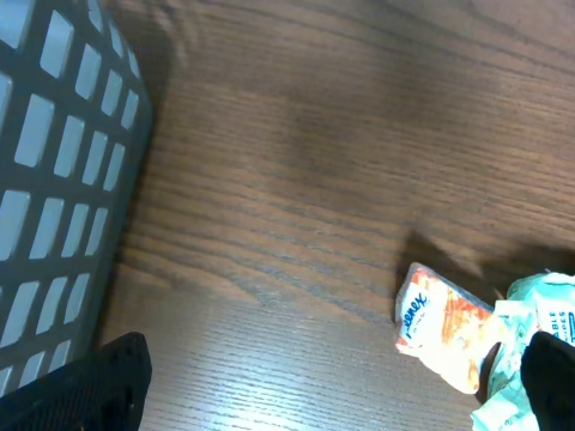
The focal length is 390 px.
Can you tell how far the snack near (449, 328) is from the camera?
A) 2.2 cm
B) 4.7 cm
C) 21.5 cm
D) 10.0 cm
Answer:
C
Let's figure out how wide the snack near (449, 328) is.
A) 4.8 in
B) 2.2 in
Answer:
B
